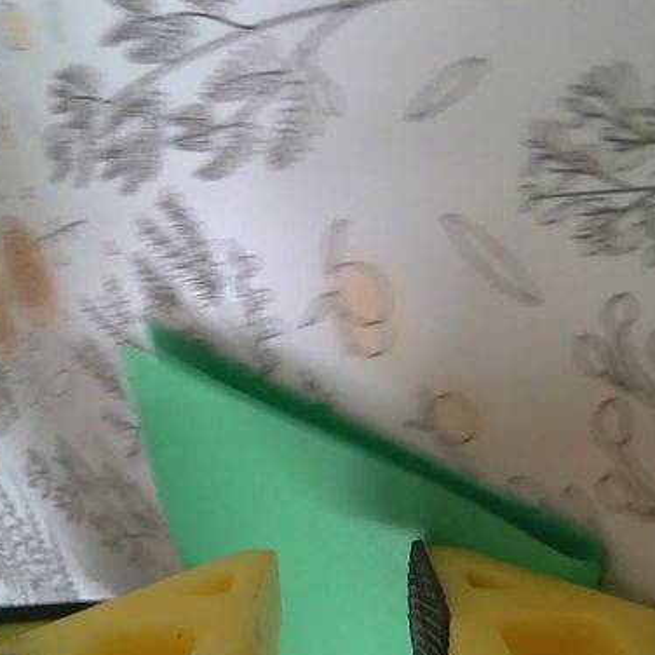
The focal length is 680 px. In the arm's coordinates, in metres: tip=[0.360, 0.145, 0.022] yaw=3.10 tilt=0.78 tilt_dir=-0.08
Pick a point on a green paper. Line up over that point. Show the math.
Green paper: pixel (256, 467)
Going straight down, the gripper lands at: (403, 535)
Error right in the picture ≈ -0.034 m
Error up in the picture ≈ -0.005 m, ignoring height (the point only appears above the landing spot because of the viewpoint)
Picture right, in the arm's axes = (cos(yaw), sin(yaw)) = (cos(3.10), sin(3.10)) = (-0.999, 0.042)
Picture up, in the arm's axes = (-sin(yaw), cos(yaw)) = (-0.042, -0.999)
Move = error right × picture right + error up × picture up = -0.034 × (-0.999, 0.042) + (-0.005) × (-0.042, -0.999) = (0.034, 0.004) m
Goal = tip + move = (0.360, 0.145) + (0.034, 0.004) = (0.394, 0.149) m
Distance to move = √(0.034² + 0.004²) = 0.034 m
Lined up before moving (within 0.02 m)? 0.034 ≥ 0.02, so no
